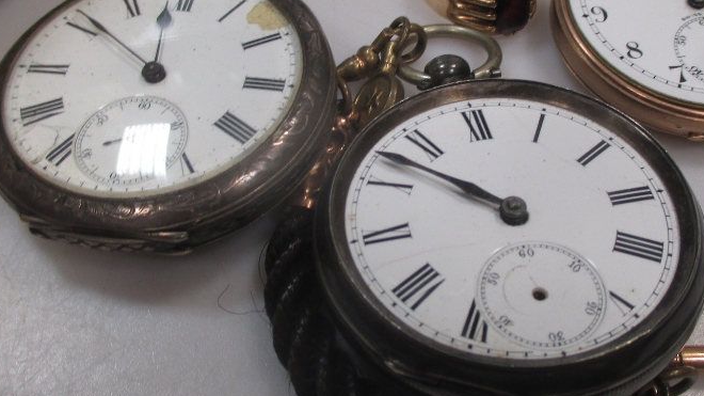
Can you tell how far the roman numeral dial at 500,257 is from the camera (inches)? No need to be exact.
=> 5 in.
